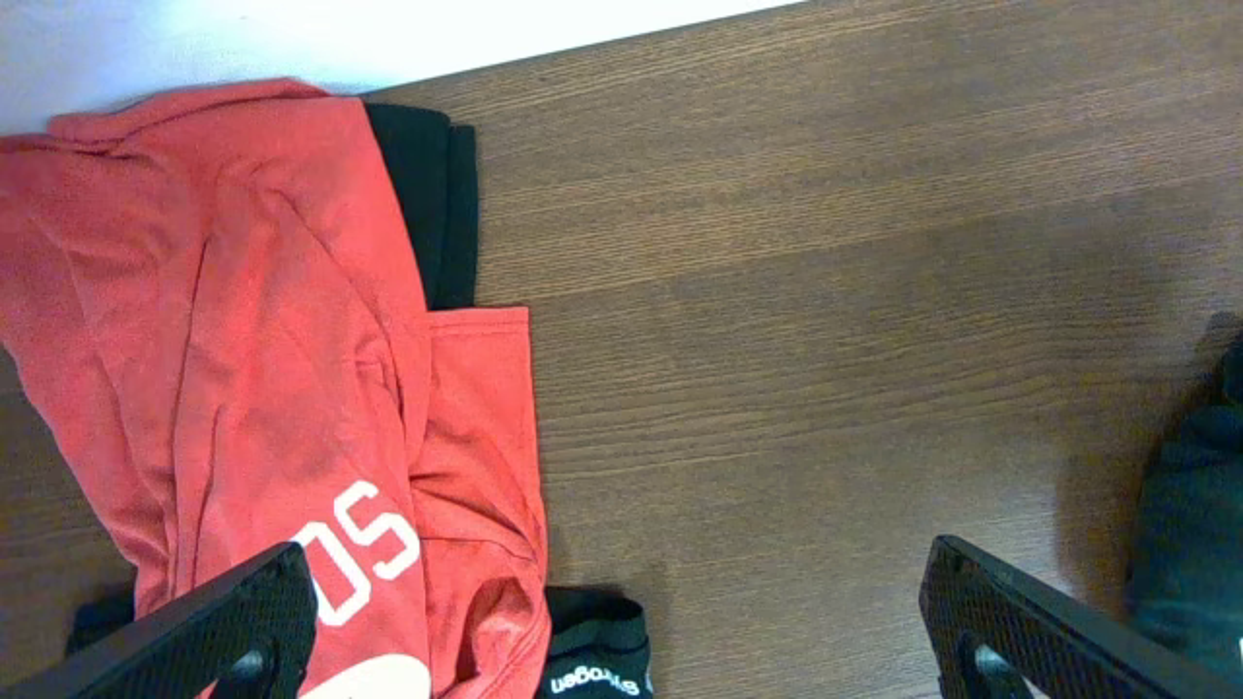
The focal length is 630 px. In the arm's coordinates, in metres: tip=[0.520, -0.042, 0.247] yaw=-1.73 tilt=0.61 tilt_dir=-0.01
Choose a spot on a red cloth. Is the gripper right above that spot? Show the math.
Red cloth: at (278, 408)
Going straight down, the gripper lands at: (667, 480)
Gap right in the picture ≈ -0.207 m
Gap up in the picture ≈ 0.035 m
Picture right, in the arm's axes = (cos(yaw), sin(yaw)) = (cos(-1.73), sin(-1.73)) = (-0.159, -0.987)
Picture up, in the arm's axes = (-sin(yaw), cos(yaw)) = (0.987, -0.159)
Move = gap right · picture right + gap up · picture up = -0.207 · (-0.159, -0.987) + 0.035 · (0.987, -0.159) = (0.067, 0.199) m
Goal = tip + move = (0.520, -0.042) + (0.067, 0.199) = (0.587, 0.157) m
Distance to move = √(0.067² + 0.199²) = 0.210 m
Lined up (within 0.02 m)? 0.210 ≥ 0.02, so no
